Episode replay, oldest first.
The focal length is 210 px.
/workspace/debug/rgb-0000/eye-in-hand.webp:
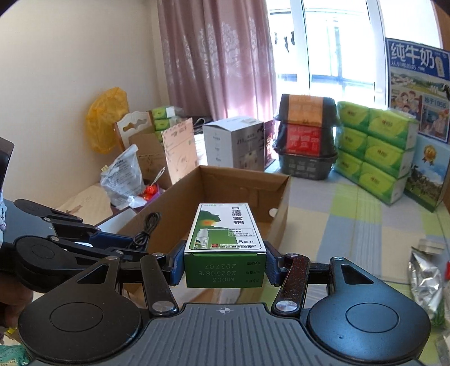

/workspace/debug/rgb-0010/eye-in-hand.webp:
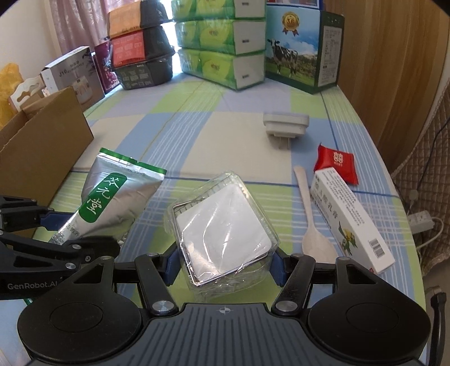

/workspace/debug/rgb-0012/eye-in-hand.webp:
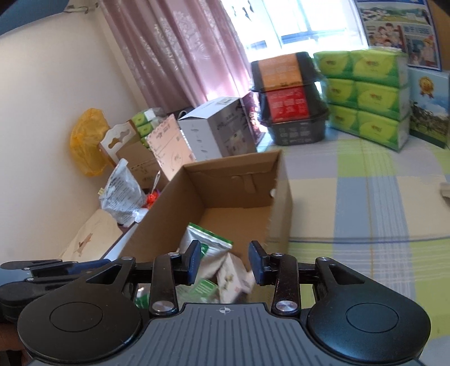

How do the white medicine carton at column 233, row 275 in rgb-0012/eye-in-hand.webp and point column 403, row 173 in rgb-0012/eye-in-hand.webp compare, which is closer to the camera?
The white medicine carton at column 233, row 275 in rgb-0012/eye-in-hand.webp.
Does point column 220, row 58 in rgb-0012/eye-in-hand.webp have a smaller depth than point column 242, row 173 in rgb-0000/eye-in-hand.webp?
No.
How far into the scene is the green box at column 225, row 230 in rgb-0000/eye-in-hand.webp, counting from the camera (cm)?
13.8 cm.
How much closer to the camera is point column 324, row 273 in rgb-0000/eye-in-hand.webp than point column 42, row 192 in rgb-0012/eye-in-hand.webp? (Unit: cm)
99.8 cm.
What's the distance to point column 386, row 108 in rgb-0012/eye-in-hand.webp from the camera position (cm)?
35.8 cm.
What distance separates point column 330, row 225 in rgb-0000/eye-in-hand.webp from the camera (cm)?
44.8 cm.
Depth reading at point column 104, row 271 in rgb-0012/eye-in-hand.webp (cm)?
7.5 cm.
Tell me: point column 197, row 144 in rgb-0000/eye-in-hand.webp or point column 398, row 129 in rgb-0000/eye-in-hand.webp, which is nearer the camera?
Point column 398, row 129 in rgb-0000/eye-in-hand.webp.
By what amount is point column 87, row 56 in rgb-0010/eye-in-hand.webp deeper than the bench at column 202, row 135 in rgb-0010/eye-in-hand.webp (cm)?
7.0 cm.
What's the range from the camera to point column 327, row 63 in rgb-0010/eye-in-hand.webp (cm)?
36.2 cm.
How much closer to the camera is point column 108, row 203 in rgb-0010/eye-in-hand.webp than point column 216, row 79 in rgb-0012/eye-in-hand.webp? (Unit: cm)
126.8 cm.
